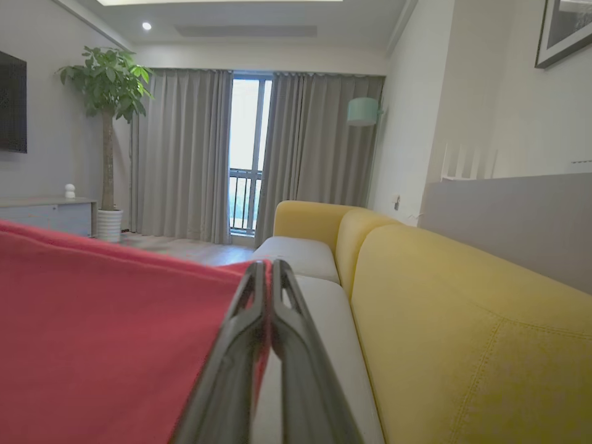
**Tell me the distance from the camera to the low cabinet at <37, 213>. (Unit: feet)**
Approx. 6.9 ft.

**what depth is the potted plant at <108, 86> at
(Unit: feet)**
Approx. 9.1 ft.

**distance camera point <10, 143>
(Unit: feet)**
Approx. 7.0 ft.

